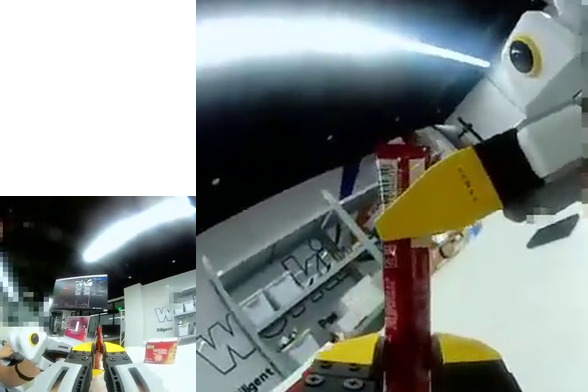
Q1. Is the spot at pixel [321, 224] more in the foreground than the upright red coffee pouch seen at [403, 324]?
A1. No.

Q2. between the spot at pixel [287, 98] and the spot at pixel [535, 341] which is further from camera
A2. Comparing the spot at pixel [535, 341] and the spot at pixel [287, 98], the more distant object is the spot at pixel [287, 98].

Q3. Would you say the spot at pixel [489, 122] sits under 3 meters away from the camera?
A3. No.

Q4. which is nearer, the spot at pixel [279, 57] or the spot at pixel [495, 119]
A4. For the spot at pixel [279, 57] versus the spot at pixel [495, 119], closer to the camera is the spot at pixel [279, 57].

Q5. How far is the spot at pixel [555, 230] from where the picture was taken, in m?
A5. In this image, the depth of the spot at pixel [555, 230] is roughly 0.58 meters.

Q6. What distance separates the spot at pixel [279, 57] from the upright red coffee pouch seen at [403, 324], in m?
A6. The actual distance between the spot at pixel [279, 57] and the upright red coffee pouch seen at [403, 324] is close to 2.35 meters.

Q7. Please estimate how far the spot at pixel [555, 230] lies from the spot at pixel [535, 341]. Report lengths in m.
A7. A straight line from the spot at pixel [555, 230] to the spot at pixel [535, 341] would be 0.37 meters long.

